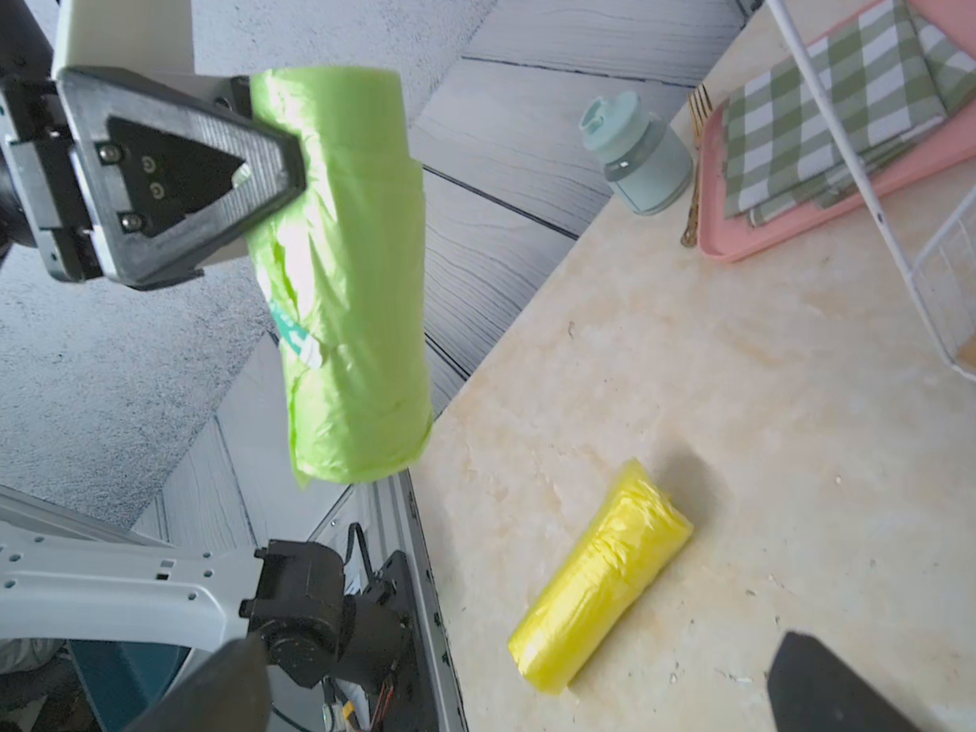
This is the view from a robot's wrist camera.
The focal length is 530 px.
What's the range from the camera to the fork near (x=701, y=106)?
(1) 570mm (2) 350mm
(1) 570mm
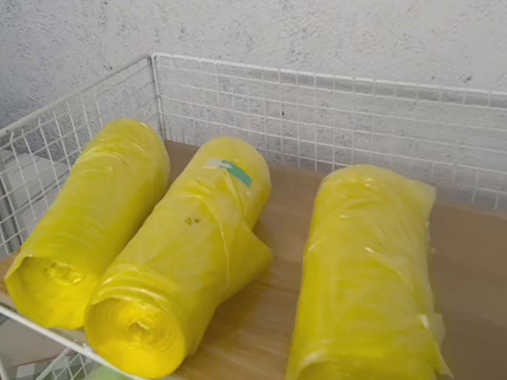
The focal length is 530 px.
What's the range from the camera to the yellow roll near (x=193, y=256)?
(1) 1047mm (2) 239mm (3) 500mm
(2) 239mm
